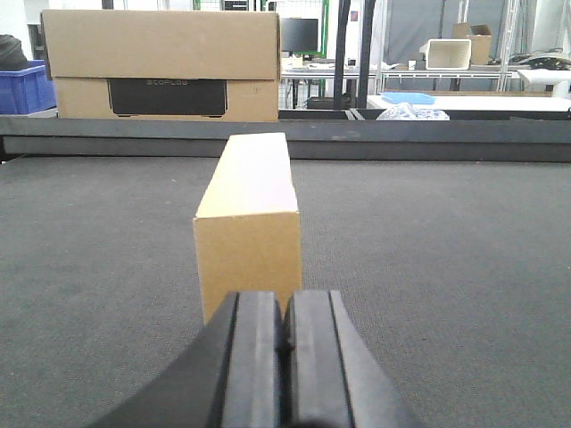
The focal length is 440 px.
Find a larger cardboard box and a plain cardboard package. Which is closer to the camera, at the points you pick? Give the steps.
Larger cardboard box: pixel (161, 62), depth ≈ 89.7 cm
Plain cardboard package: pixel (250, 219), depth ≈ 21.4 cm
Compare the depths: 21.4 < 89.7
Answer: plain cardboard package
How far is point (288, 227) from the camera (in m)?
0.216
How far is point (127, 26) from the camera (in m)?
0.869
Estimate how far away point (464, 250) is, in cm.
52.8
